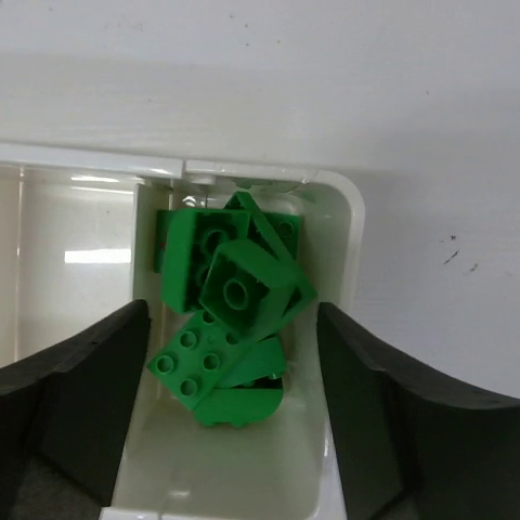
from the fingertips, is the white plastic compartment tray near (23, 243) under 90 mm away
Nope
